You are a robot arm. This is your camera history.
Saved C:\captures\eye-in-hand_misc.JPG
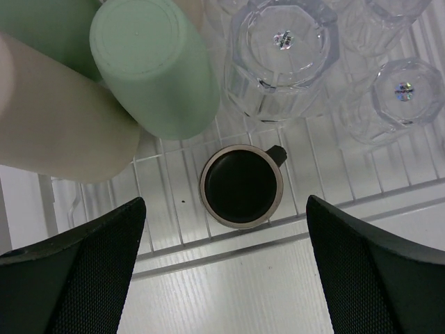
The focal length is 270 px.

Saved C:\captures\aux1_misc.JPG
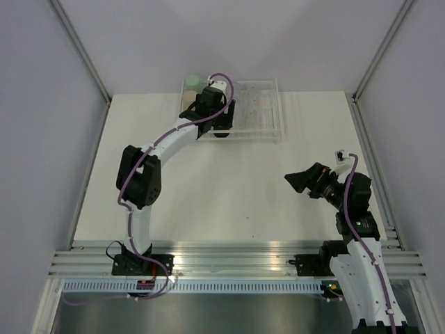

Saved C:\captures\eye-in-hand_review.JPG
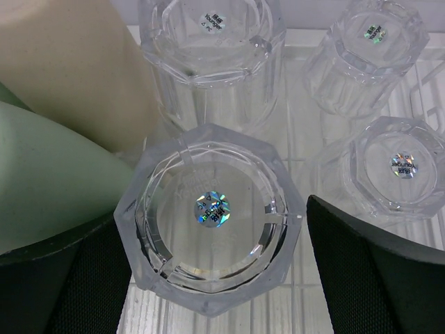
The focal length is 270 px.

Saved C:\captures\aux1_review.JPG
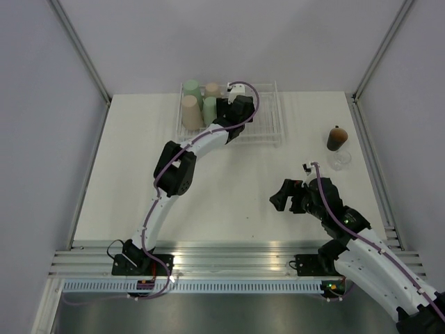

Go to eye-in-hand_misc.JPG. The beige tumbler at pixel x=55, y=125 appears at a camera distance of 6 in.
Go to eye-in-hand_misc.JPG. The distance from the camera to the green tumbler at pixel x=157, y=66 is 6 in.
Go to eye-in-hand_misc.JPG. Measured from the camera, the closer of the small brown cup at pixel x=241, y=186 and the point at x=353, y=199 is the small brown cup at pixel x=241, y=186.
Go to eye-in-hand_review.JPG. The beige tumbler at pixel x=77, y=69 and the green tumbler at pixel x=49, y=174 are 2 in apart.
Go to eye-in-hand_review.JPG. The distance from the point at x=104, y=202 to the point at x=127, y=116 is 2 in.
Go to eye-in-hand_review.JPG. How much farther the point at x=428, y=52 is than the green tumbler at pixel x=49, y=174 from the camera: 7 in.
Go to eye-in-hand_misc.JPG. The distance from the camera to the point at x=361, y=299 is 3 in.
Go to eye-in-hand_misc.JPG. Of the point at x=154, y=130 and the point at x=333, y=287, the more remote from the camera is the point at x=154, y=130.
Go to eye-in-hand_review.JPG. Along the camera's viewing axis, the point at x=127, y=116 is 6 in out.
